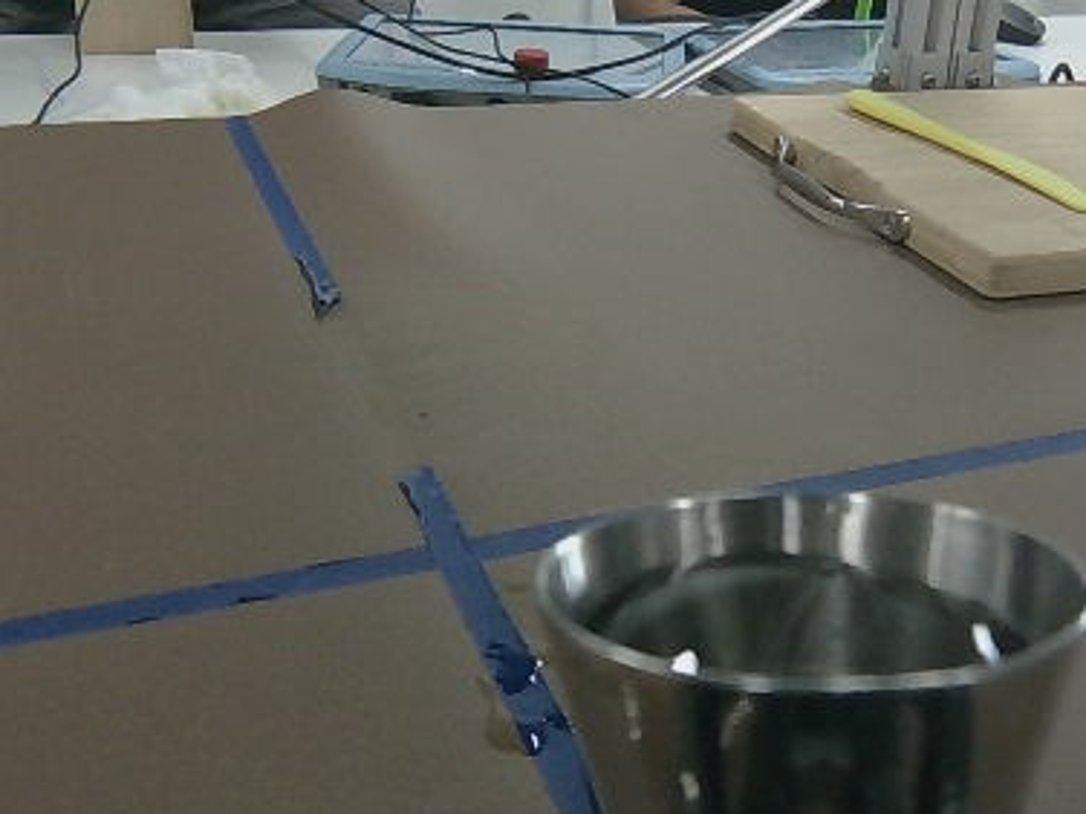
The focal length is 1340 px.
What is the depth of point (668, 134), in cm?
67.8
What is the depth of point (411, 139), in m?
0.636
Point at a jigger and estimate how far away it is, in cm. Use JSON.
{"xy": [896, 624], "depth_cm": 13.9}
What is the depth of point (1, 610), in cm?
29.1
